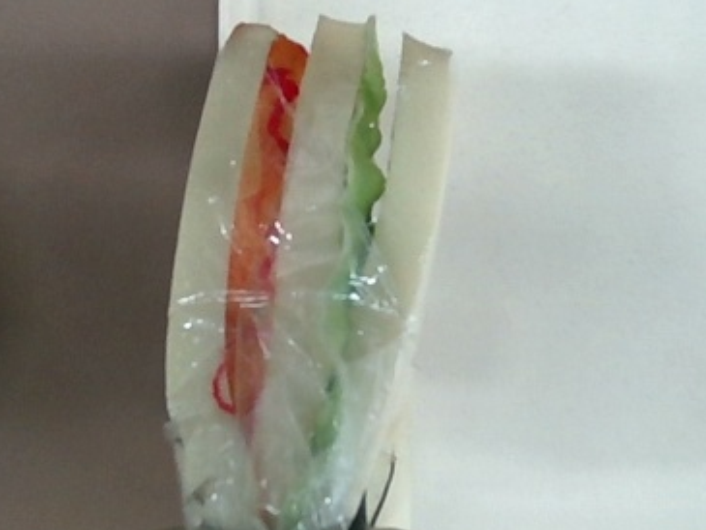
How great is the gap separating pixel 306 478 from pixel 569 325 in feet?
0.55

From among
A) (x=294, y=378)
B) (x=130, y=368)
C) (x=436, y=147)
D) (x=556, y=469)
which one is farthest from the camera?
(x=130, y=368)

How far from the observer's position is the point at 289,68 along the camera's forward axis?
17.0cm

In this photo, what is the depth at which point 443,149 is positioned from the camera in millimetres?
162

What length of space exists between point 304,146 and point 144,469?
231 mm

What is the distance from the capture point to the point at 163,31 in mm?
262

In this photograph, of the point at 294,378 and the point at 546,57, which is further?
the point at 546,57

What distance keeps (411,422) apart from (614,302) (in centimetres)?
9.1

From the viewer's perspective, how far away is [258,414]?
13.5 cm

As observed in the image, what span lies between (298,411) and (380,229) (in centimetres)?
4.0

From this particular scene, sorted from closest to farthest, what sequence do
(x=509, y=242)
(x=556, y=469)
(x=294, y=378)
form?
1. (x=294, y=378)
2. (x=509, y=242)
3. (x=556, y=469)

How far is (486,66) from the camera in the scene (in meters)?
0.25

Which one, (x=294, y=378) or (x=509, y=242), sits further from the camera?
(x=509, y=242)

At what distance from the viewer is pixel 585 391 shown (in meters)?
0.28

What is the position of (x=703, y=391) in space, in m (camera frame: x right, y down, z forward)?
(0.129, 0.046, 0.275)

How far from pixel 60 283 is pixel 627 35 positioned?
0.764 feet

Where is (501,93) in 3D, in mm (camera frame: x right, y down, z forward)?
(49, -57, 249)

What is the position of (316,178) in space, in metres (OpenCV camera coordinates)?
(-0.007, -0.017, 0.151)

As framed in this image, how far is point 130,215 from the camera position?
0.29 m

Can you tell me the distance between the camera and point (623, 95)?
243 millimetres

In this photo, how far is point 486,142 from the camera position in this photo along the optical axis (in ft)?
0.84

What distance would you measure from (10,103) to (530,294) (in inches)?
8.13

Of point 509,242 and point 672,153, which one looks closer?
point 672,153
